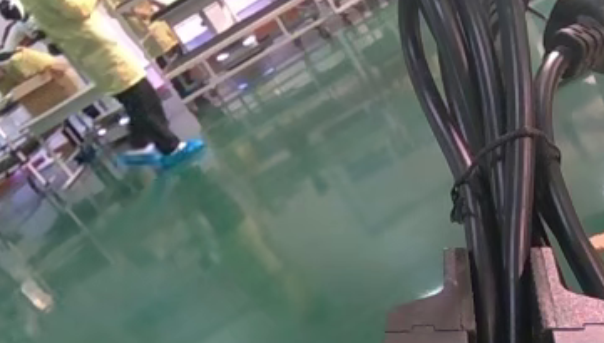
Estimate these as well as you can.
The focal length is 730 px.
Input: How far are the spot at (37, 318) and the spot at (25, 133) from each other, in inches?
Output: 80.1in
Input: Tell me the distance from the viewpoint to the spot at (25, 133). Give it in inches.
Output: 216.3in
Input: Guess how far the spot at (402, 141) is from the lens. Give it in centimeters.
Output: 318.1cm
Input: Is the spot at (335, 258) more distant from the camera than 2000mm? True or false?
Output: true
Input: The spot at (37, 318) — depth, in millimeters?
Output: 3793mm
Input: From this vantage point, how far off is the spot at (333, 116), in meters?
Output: 4.134m
